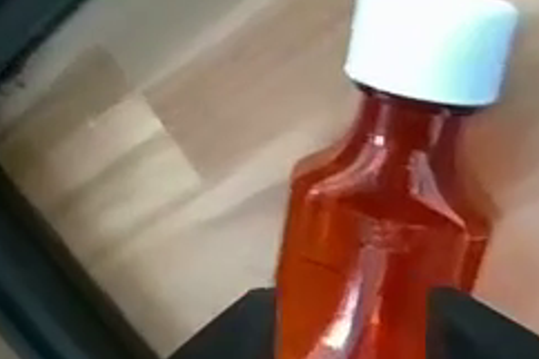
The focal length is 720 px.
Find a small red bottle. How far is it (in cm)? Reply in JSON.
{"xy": [388, 215], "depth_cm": 14.1}
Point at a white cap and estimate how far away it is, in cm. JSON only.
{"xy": [433, 32], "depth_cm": 12.8}
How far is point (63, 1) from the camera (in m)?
0.16
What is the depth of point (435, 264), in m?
0.14
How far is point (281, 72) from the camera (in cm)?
16.7
